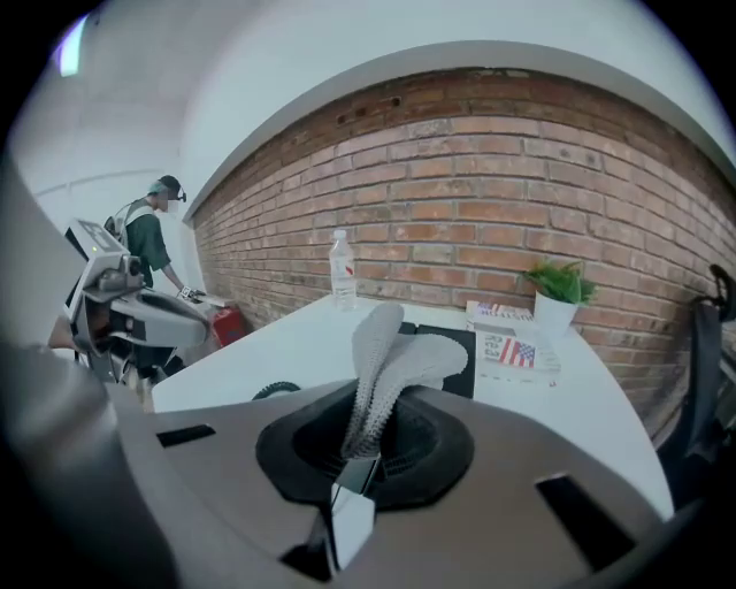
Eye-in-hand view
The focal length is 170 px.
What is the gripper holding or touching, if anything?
Nothing that can be seen.
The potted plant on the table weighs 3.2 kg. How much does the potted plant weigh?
3.2 kg
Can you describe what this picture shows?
A wide-angle view from a gripper over a white table with a plastic bottle, a potted plant and some books or boxes, in front of a brick wall, with a person standing in the background at the left.
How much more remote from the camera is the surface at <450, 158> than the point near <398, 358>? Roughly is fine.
26cm.
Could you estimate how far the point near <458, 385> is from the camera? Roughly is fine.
15cm.
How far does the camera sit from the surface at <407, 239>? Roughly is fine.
48cm.
